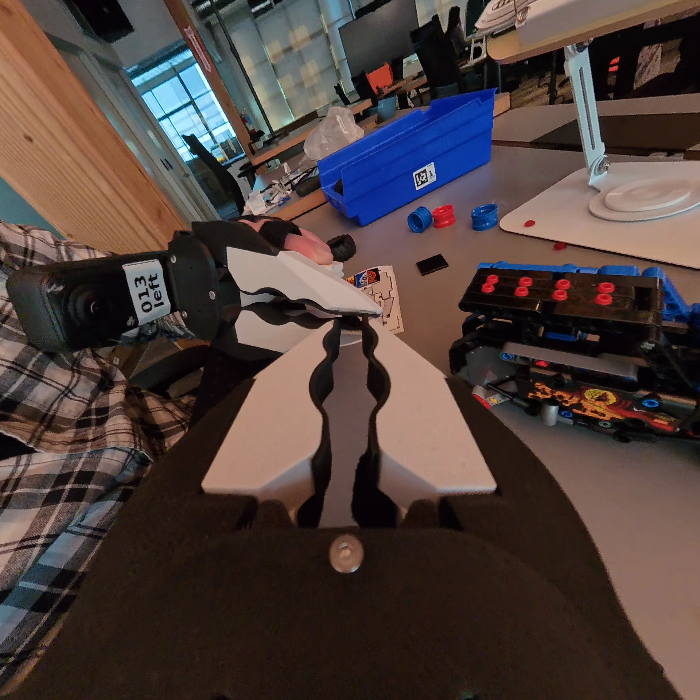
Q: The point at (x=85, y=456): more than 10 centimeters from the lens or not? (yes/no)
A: yes
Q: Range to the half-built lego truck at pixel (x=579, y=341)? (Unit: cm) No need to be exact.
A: 16
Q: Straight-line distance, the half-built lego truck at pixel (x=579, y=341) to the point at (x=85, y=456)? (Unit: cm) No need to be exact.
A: 35
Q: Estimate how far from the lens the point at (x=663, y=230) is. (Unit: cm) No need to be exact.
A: 26
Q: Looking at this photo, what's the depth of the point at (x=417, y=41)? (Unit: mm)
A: 2097
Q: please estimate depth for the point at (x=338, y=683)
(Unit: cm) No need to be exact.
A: 4
